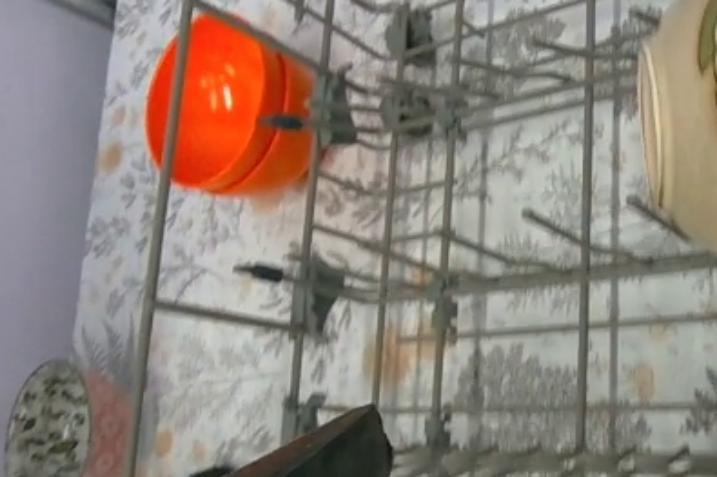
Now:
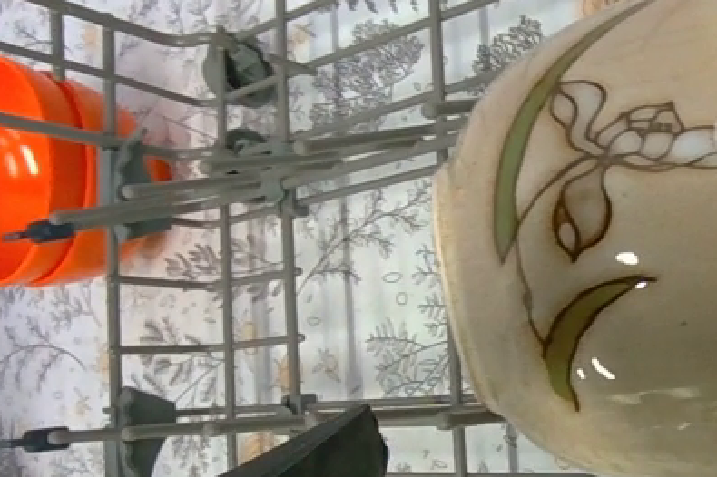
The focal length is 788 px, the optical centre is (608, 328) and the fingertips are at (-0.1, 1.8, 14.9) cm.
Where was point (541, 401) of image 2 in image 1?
[714, 161]
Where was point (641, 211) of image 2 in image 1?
out of view
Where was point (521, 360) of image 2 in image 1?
[705, 135]
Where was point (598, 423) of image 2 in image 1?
out of view
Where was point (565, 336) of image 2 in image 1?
out of view
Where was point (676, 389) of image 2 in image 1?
out of view
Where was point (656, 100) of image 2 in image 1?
out of view
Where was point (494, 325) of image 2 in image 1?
[690, 115]
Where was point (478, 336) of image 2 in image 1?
[676, 125]
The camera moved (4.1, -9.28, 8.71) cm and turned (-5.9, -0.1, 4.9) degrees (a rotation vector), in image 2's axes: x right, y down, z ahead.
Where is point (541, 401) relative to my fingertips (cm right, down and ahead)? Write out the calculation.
Same point in image 1: (714, 161)
Lens distortion: small
Corrected for the turn = (714, 161) rotated by (5.9, 0.1, -4.9) degrees = (700, 65)
Disparity in y = 65 − 401 = -336 px
Pixels from centre = 65 − 328 = -263 px
Depth = (focal length × move down − pixels from centre × move ahead) ÷ disparity = (788 × (-9.28) − (-263) × 8.71) ÷ (-336) = (-7312.64 − (-2290.73)) ÷ (-336) = -5021.91 ÷ (-336) = 14.9 cm
Right of the camera = (x − centre x) × depth ÷ focal length = (541 − 608) × 14.9 ÷ 788 = -1.3 cm
Down from the camera = (y − centre y) × depth ÷ focal length = (401 − 328) × 14.9 ÷ 788 = 1.4 cm
Offset = (right, down, depth) − fingertips = (-1.3, 1.4, 14.9) − (-0.1, 1.8, 14.9) = (-1.2, -0.4, 0.0) cm
If I closed now, would that point be between the fingertips? yes
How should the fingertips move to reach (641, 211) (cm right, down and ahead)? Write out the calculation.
Same point in image 1: out of view, so can't triangulate
Depth ≈ 13.4 cm
Right of the camera = (x − centre x) × depth ÷ focal length = (641 − 608) × 13.4 ÷ 788 = 0.6 cm
Down from the camera = (y − centre y) × depth ÷ focal length = (211 − 328) × 13.4 ÷ 788 = -2.0 cm
Offset = (right, down, depth) − fingertips = (0.6, -2.0, 13.4) − (-0.1, 1.8, 14.9) = (0.7, -3.8, -1.5) cm
If I closed now, would that point be between the fingertips? no
